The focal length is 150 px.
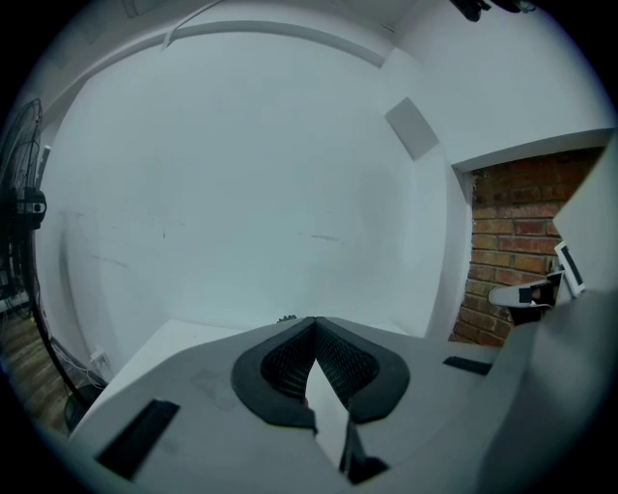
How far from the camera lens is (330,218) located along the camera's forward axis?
0.43m

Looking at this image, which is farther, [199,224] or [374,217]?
[374,217]

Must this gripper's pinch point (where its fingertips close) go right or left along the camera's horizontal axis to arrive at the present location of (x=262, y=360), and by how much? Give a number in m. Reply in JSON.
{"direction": "left", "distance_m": 0.028}

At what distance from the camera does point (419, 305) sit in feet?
1.42

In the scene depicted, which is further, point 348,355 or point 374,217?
point 374,217

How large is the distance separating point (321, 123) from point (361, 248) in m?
0.44

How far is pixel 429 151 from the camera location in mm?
425

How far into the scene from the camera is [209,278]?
1.133ft

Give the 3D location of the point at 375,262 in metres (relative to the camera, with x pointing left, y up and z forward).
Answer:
(-0.218, -0.054, 0.480)

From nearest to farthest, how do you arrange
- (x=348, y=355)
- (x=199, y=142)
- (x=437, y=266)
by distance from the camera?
(x=348, y=355) → (x=199, y=142) → (x=437, y=266)

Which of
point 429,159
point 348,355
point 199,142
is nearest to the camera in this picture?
point 348,355

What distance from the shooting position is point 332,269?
0.44 m

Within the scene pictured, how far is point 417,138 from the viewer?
1.393 feet

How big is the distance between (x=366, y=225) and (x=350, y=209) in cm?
7.8

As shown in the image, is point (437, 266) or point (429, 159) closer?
point (437, 266)

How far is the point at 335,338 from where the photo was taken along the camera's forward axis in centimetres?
7.2

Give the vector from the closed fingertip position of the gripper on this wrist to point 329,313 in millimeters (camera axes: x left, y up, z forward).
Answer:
(-49, -159, 334)

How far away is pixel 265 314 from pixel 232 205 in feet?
1.04

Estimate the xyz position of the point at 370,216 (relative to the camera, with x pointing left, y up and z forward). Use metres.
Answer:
(-0.195, 0.103, 0.464)

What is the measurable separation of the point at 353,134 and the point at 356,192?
224 mm

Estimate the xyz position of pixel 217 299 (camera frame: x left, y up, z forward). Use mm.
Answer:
(263, -146, 354)

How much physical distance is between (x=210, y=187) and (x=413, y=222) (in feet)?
2.29

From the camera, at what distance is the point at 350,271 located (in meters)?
0.46

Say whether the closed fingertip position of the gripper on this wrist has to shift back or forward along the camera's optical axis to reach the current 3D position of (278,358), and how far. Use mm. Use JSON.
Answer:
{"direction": "back", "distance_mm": 51}

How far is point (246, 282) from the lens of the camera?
0.37 m

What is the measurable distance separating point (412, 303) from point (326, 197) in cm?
48.9

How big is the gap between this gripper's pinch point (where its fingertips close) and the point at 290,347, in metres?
0.05
